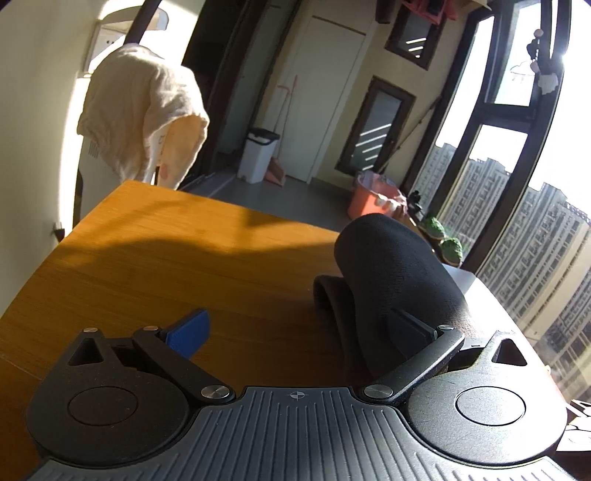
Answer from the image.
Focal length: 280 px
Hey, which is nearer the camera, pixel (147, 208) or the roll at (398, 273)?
The roll at (398, 273)
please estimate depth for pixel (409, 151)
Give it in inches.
About 92.1 inches
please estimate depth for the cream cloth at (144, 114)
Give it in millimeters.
About 279 millimeters
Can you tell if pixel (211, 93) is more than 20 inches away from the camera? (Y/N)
Y
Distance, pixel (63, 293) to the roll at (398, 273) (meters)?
About 0.218 meters
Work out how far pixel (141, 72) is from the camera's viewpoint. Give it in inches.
About 10.0 inches
